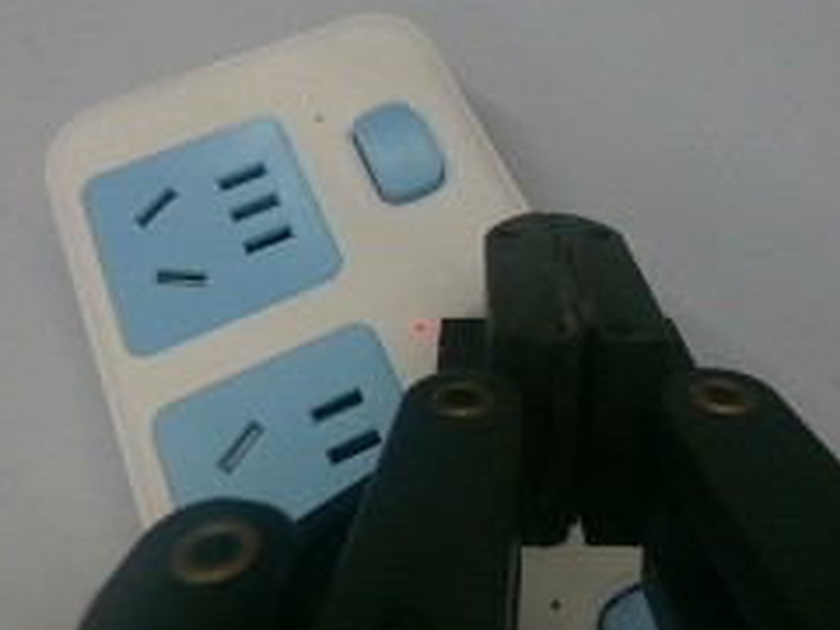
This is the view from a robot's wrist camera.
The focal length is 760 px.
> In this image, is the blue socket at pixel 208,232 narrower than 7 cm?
Yes
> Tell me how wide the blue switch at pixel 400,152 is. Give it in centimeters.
Around 1.2 cm
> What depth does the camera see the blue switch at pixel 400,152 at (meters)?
Around 0.127 m
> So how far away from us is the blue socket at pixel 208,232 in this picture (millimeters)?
Around 121 mm
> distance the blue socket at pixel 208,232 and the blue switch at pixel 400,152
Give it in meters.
Around 0.033 m
